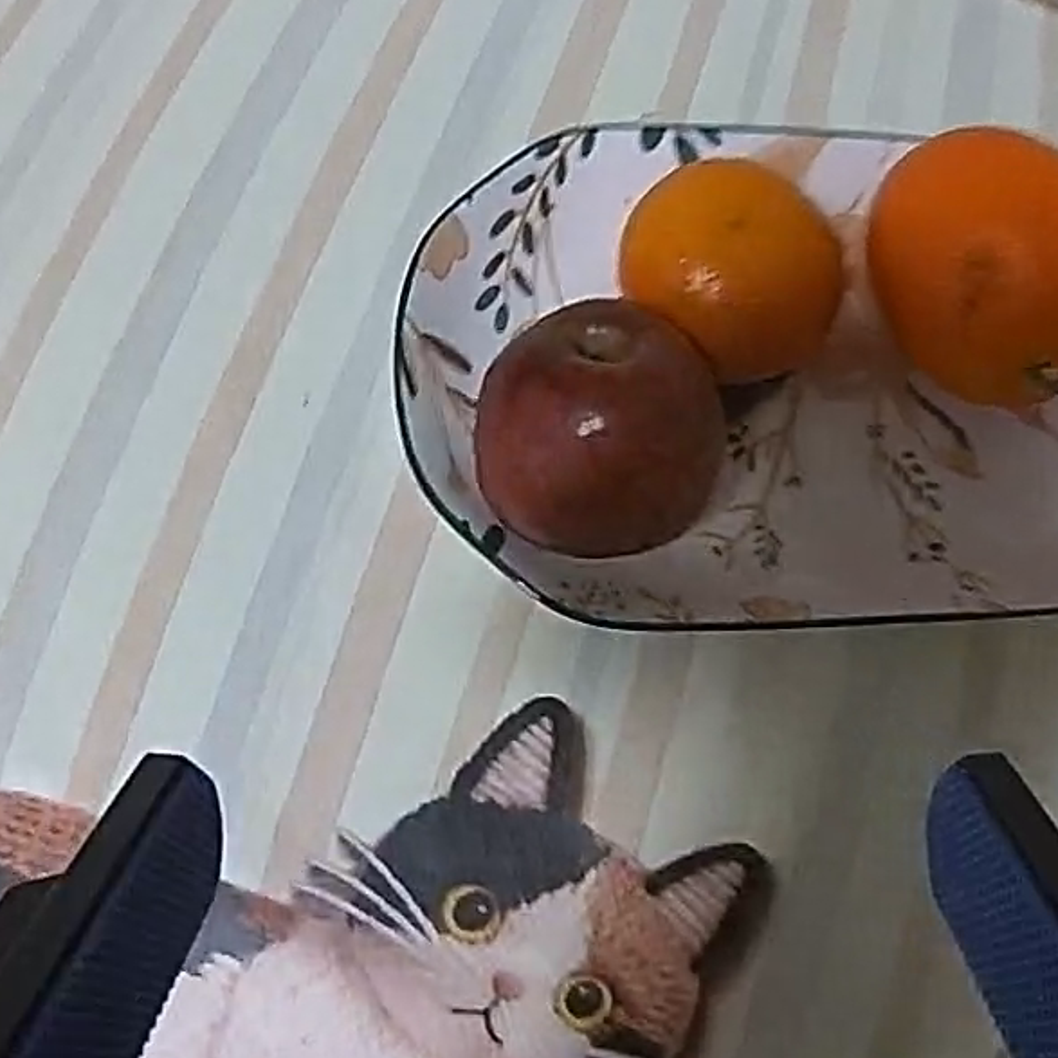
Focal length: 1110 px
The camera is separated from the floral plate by 32.1 centimetres.
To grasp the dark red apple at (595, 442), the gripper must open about 6.0 centimetres.
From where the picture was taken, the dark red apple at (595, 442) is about 25.9 centimetres away.
